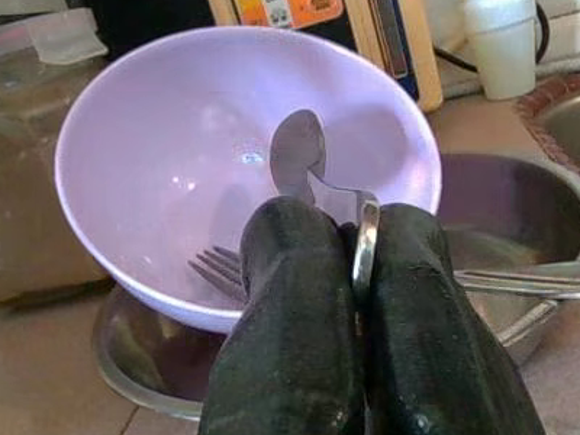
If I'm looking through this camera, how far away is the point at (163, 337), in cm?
~22.0 centimeters

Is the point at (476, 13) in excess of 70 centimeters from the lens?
no

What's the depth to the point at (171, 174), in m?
~0.255 meters

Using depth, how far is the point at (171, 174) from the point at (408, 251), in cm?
~18.7 centimeters

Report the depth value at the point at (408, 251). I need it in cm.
~8.2 centimeters

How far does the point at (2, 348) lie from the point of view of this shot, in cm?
~29.9 centimeters

